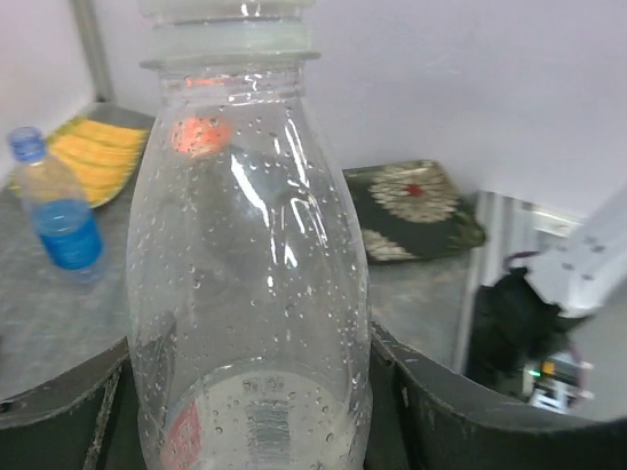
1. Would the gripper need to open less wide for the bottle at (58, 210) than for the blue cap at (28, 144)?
no
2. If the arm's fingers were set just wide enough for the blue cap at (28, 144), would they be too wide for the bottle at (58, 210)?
no
